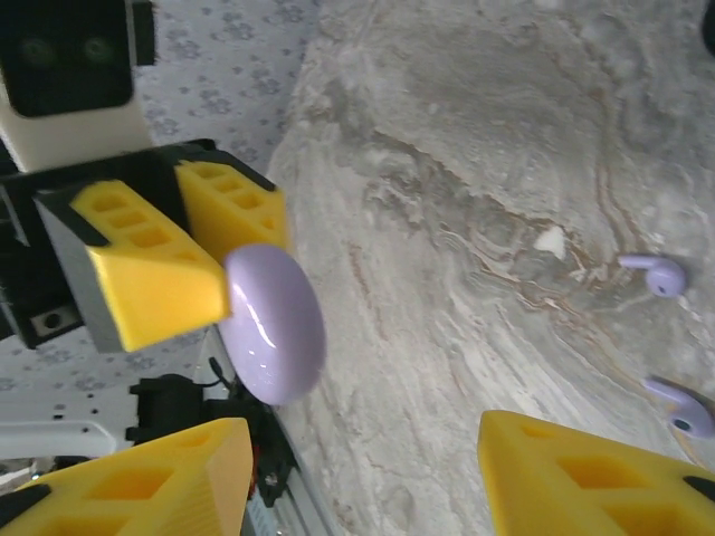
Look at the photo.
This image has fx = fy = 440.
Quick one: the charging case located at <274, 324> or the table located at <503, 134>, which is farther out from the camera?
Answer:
Looks like the table.
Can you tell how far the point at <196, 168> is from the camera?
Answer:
That's 167mm.
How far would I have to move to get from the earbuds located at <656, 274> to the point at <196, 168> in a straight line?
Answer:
Close to 209mm.
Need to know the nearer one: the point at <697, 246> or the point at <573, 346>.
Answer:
The point at <697, 246>, I think.
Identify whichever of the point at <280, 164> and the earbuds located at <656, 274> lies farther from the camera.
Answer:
The point at <280, 164> lies farther out.
